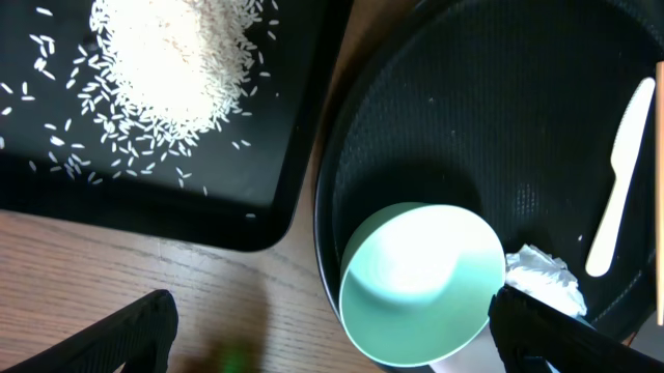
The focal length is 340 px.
What is the depth gap between the gripper fingertips and the shallow black tray @ (x=239, y=218), along the approach direction only?

5.2 inches.

do i go right to grab the mint-green bowl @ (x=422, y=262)?

Yes.

In this picture, how far from the camera is the mint-green bowl?

10.7 inches.

hand lined up w/ the shallow black tray @ (x=239, y=218) to within 2 inches?

No.

